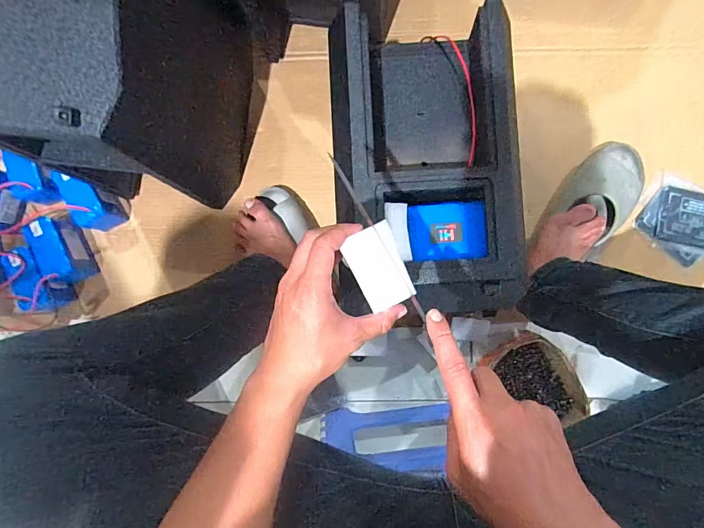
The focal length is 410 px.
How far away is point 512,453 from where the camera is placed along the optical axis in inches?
10.20

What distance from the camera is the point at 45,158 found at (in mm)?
611

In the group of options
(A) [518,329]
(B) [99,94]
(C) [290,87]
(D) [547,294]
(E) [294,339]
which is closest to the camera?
(E) [294,339]

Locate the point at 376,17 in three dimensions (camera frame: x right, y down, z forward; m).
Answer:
(0.051, -0.482, 0.813)

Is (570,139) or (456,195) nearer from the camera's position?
(456,195)

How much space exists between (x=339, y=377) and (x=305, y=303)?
18.99 inches

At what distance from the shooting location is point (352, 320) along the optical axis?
34.6 cm

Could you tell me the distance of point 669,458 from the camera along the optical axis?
341 mm

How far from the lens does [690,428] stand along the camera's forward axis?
1.098ft

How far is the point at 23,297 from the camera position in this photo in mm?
761

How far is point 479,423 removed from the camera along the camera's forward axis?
0.884 ft

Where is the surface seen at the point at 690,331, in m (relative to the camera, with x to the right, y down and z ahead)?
(0.376, 0.075, 0.419)

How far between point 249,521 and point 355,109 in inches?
17.02

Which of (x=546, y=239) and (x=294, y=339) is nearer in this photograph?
(x=294, y=339)

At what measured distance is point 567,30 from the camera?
782 mm

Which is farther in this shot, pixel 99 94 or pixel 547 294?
pixel 547 294

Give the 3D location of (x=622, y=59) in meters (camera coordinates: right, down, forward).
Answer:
(0.533, -0.402, 0.772)

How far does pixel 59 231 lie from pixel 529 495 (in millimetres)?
861

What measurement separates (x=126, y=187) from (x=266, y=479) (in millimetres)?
694

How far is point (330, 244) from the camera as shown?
34.2 cm

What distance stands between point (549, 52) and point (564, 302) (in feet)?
1.690

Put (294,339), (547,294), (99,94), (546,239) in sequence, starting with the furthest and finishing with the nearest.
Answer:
(546,239)
(547,294)
(99,94)
(294,339)

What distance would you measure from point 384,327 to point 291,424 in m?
0.112
